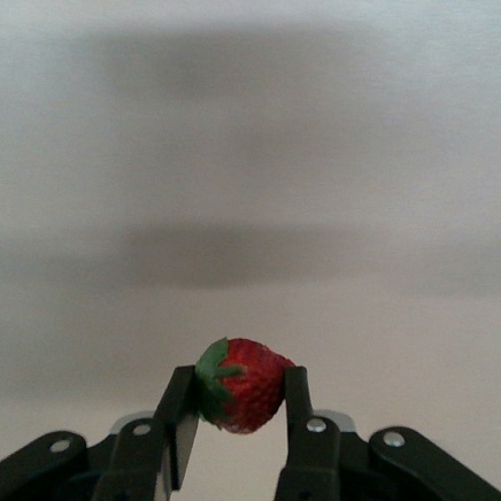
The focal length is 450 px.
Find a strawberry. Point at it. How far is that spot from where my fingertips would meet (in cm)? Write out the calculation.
Where the fingertips would meet: at (240, 388), depth ≈ 16.4 cm
Strawberry: at (245, 392), depth ≈ 14.3 cm
Forward = object depth - fingertip depth = 14.3 - 16.4 = -2.1 cm
Right of the fingertips ≈ 0.3 cm
Down from the fingertips ≈ -0.6 cm
Total distance = √(forward² + right² + down²) = √((-2.1)² + 0.3² + (-0.6)²) = 2.2 cm
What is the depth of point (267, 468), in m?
0.334
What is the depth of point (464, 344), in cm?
26.8
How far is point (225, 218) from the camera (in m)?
0.251
